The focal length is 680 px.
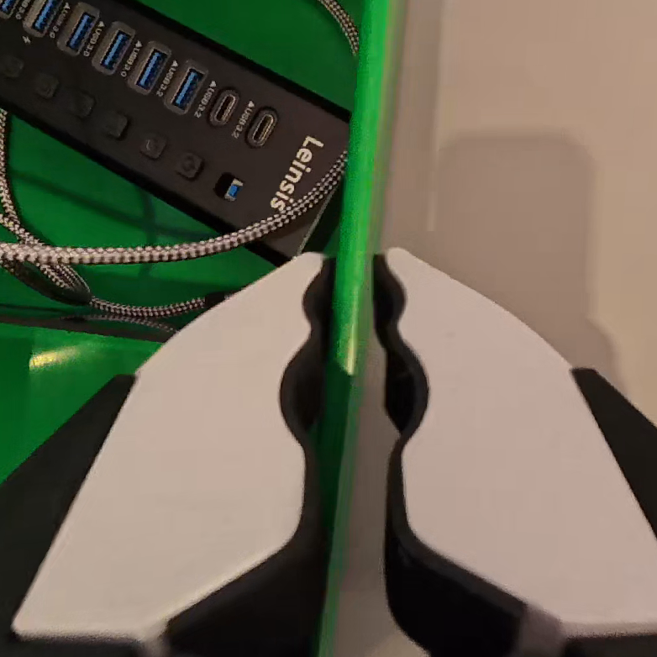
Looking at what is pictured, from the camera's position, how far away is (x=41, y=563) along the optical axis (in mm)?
73

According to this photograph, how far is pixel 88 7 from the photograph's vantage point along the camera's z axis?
210 mm

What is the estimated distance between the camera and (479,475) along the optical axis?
0.263ft

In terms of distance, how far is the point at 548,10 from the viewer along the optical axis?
0.672ft

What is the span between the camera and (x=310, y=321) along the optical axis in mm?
108
